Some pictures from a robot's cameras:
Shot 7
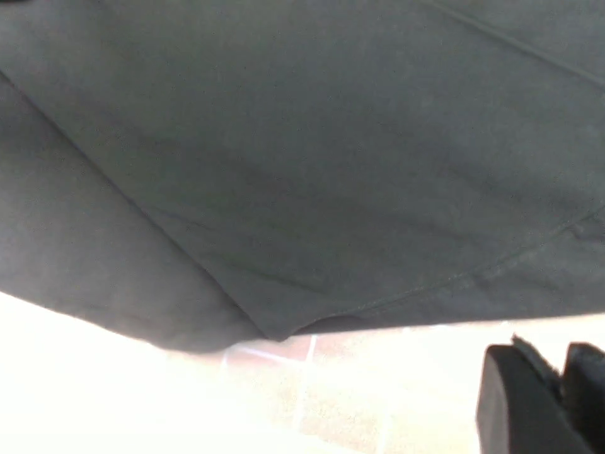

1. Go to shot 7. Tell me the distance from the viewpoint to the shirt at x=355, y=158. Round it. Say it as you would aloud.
thirty-one centimetres
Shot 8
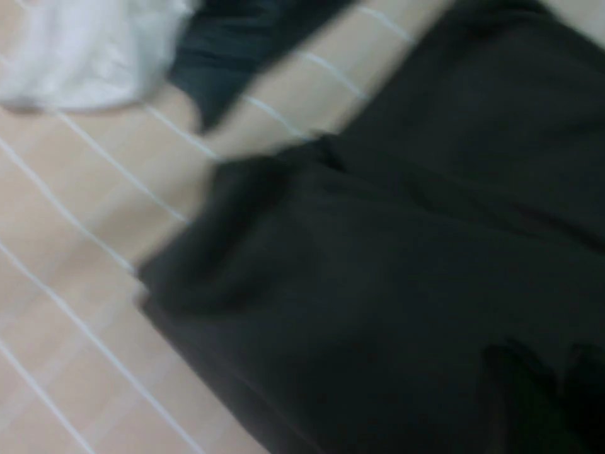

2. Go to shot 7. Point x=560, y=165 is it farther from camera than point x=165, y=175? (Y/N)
N
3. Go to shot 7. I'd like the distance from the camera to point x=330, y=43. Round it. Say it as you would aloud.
thirty-one centimetres
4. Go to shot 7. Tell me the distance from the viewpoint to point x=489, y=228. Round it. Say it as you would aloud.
twenty-nine centimetres
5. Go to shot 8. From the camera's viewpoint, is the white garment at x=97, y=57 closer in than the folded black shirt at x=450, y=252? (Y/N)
N
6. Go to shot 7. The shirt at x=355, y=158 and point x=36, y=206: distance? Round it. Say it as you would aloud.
twenty centimetres
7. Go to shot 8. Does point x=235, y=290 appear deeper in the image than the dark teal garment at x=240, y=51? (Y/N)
N
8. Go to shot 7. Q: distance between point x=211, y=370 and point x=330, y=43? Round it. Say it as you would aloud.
nineteen centimetres
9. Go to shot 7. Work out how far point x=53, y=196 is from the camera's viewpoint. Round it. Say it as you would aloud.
thirty-six centimetres
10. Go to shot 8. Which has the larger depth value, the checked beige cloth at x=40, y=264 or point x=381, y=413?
the checked beige cloth at x=40, y=264
